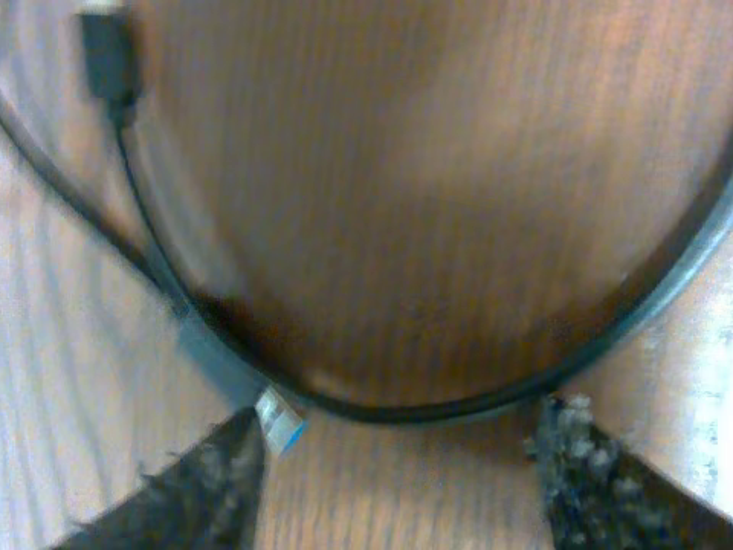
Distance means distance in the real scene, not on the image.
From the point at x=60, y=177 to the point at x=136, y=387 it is 0.06 m.
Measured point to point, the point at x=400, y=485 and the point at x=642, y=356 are 0.06 m apart.
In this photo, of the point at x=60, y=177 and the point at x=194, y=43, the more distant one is the point at x=60, y=177.
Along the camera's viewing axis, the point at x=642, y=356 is 0.09 m out.
